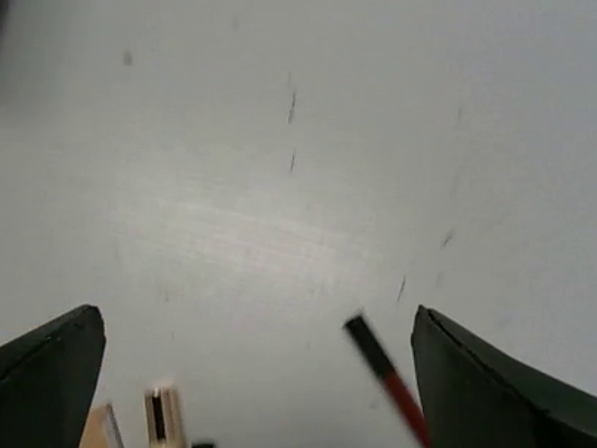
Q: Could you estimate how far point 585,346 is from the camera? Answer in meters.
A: 0.342 meters
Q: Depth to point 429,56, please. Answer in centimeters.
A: 36.9 centimeters
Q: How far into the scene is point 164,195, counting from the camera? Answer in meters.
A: 0.354 meters
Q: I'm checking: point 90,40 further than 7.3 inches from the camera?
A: yep
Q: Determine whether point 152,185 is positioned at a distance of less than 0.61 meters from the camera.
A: yep
